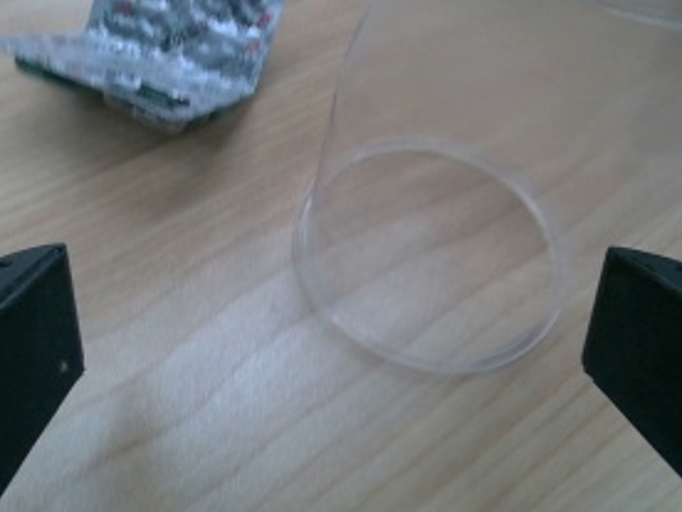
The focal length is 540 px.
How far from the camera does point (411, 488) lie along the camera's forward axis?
116 mm

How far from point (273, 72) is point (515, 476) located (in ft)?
0.429

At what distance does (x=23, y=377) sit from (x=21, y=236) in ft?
0.251

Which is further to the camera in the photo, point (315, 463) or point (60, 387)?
point (315, 463)

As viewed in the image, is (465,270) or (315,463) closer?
(315,463)

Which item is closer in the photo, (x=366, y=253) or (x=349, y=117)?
(x=366, y=253)

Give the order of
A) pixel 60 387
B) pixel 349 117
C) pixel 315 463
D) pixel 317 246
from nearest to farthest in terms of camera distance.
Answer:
pixel 60 387
pixel 315 463
pixel 317 246
pixel 349 117

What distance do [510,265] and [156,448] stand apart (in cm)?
9.9

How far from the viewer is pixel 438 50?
7.15 inches

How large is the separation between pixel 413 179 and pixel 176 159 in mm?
67

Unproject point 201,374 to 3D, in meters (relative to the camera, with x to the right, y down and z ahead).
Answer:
(-0.032, 0.027, 0.121)

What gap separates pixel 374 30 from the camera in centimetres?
18.2

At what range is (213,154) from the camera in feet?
0.494

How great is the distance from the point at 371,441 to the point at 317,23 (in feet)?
0.442

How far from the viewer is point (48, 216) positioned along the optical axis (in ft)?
0.441

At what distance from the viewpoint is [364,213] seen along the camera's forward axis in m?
0.148

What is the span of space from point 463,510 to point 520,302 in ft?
0.175

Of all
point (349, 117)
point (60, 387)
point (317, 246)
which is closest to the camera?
point (60, 387)

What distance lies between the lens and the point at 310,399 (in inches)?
4.79

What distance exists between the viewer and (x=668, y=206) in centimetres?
16.2

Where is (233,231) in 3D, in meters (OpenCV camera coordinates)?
(-0.028, -0.006, 0.140)

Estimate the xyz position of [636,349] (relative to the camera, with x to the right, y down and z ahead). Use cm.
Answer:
(4.5, 1.4, 8.4)

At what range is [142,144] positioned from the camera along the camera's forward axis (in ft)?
0.489
